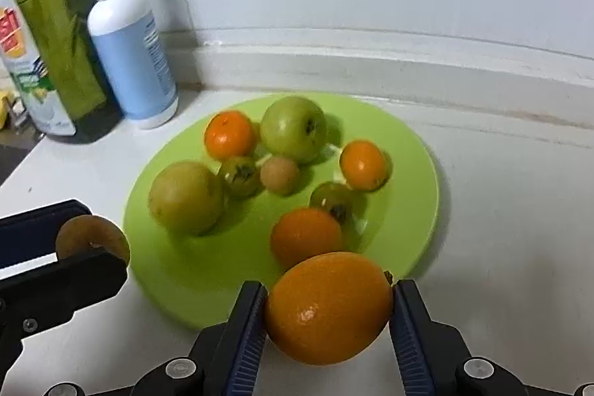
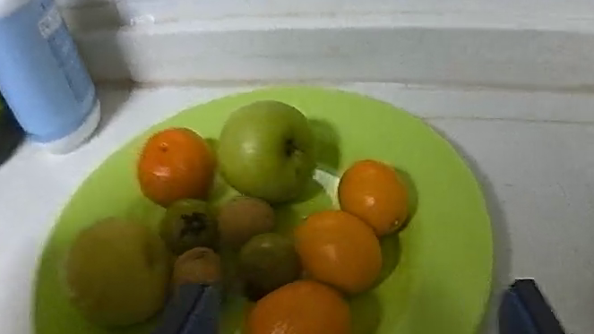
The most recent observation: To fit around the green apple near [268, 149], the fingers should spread 0.05 m.
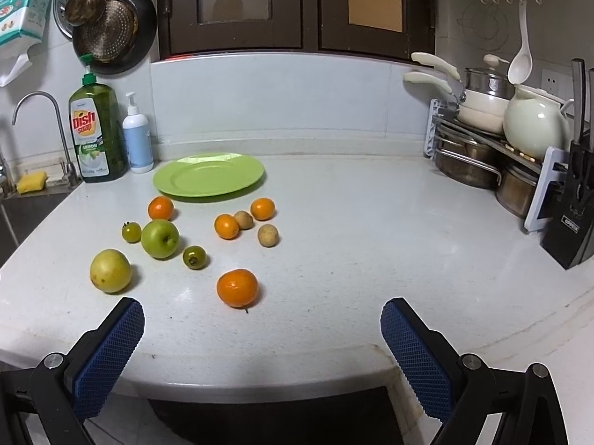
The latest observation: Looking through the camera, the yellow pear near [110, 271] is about 0.28 m away.
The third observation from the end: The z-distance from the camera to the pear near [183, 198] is 0.24 m.
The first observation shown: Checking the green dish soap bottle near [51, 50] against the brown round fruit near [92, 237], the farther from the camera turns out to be the green dish soap bottle.
